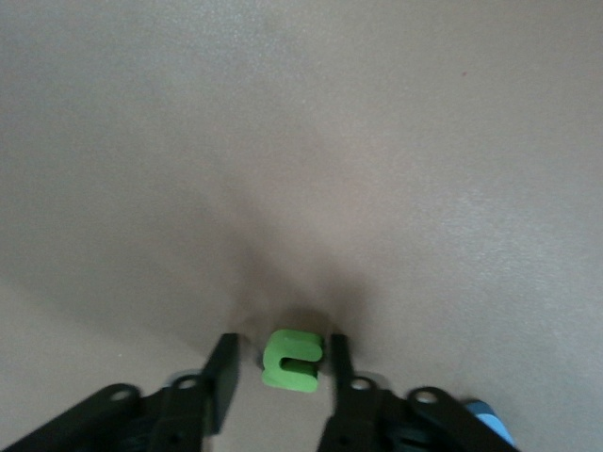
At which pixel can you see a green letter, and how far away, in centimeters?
[293, 359], 15.5 centimeters

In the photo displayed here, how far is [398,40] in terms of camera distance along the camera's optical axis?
0.429 ft

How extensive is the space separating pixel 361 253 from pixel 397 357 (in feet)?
0.156

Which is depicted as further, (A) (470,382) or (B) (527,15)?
(A) (470,382)

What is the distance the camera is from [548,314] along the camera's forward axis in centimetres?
14.5

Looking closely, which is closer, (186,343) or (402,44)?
(402,44)

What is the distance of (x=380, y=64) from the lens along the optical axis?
0.133 metres

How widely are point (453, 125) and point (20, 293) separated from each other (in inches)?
7.71

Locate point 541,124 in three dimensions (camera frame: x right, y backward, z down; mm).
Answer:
(86, -132, -38)

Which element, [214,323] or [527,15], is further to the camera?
[214,323]

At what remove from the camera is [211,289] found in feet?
0.506

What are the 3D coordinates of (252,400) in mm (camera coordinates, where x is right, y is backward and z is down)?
(-23, -163, 76)

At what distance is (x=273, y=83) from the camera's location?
0.137m

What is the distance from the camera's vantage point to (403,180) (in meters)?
0.140

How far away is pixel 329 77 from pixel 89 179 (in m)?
0.105

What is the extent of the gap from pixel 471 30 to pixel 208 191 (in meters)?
0.114

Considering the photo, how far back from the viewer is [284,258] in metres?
0.149

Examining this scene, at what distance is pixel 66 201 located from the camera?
5.98 inches
